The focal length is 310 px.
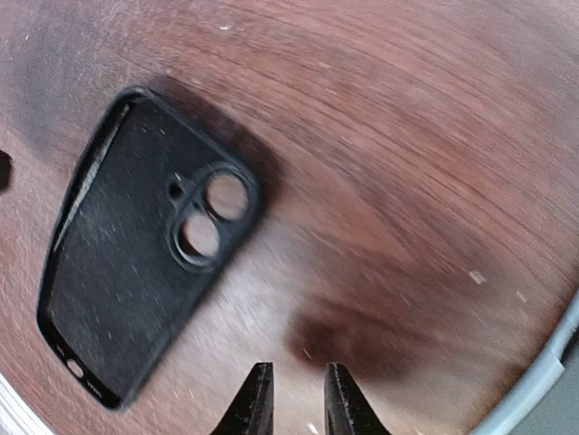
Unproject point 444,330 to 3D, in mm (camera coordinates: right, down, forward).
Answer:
(54, 41, 96)

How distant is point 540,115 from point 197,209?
0.432ft

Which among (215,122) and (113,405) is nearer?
(215,122)

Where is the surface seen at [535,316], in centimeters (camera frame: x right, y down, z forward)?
(9.3, 3.9, 8.8)

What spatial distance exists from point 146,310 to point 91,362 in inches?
2.46

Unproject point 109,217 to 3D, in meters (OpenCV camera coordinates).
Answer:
(-0.080, 0.001, 0.116)

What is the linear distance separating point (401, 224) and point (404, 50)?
6.0cm

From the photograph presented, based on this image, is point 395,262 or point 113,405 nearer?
point 395,262

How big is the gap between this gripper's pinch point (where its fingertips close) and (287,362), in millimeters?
17

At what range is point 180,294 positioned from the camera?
112 mm

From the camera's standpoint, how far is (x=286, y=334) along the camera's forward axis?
0.351 ft

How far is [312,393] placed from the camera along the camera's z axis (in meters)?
0.107

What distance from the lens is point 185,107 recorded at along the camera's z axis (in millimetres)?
107

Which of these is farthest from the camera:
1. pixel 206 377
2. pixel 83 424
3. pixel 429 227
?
pixel 83 424

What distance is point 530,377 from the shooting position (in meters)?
0.085

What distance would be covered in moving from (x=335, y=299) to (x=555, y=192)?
0.299 feet

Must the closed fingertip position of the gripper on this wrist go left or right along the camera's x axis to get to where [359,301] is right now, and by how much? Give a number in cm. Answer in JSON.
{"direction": "right", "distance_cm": 2.1}

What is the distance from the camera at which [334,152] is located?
0.098 meters

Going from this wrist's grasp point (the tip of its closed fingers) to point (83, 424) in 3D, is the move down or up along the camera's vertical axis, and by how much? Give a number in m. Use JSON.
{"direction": "down", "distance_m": 0.091}

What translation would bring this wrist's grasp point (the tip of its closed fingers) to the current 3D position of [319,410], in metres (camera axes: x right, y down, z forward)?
(0.009, 0.025, 0.016)

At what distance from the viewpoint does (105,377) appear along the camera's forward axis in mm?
128

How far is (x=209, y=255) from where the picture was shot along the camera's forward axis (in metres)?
0.109

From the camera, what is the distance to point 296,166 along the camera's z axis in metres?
0.101

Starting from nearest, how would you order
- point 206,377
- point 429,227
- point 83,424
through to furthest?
1. point 429,227
2. point 206,377
3. point 83,424

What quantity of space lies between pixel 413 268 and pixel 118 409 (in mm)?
170

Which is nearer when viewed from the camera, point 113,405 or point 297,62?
point 297,62

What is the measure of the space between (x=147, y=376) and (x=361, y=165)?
0.438 ft
